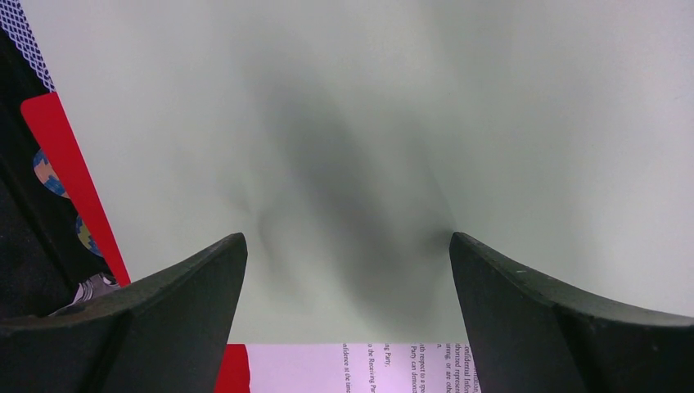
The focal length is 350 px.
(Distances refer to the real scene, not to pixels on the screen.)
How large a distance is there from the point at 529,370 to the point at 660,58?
0.11 meters

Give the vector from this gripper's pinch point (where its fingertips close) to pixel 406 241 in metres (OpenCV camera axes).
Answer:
(0.025, 0.001, 0.004)

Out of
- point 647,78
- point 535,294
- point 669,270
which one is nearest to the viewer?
point 535,294

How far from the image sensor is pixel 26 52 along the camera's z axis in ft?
0.72

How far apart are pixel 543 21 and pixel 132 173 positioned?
0.590 ft

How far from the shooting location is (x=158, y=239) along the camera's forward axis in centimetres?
17.4

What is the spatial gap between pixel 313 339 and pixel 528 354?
118 mm

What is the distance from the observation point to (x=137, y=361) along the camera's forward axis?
7.3 cm

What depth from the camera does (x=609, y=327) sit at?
0.06m

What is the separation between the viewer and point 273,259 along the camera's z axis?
16.7 cm

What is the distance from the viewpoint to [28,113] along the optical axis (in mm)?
169

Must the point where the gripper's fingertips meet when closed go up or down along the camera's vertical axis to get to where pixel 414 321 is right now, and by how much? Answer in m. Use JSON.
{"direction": "down", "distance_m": 0.039}

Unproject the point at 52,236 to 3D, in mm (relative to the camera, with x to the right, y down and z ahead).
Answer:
(-189, 24, 221)

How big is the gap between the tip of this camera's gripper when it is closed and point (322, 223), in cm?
1.5

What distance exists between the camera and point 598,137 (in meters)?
0.13

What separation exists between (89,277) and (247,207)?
0.14m

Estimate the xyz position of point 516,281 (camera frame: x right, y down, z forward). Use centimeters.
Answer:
(4.3, 2.2, 9.2)

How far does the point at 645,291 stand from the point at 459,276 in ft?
0.26

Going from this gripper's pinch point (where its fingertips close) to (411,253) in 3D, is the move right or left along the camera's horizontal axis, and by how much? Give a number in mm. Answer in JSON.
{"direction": "right", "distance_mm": 28}

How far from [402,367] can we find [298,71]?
0.15m

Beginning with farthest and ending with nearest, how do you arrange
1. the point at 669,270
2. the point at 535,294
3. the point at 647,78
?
1. the point at 669,270
2. the point at 647,78
3. the point at 535,294

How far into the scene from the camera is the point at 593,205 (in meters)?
0.14

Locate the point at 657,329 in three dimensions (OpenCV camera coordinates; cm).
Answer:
(4.3, 1.9, 4.9)

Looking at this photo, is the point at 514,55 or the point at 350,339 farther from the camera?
the point at 350,339

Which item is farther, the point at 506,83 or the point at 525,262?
the point at 525,262

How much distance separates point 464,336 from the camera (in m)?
0.17

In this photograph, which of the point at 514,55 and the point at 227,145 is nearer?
the point at 514,55
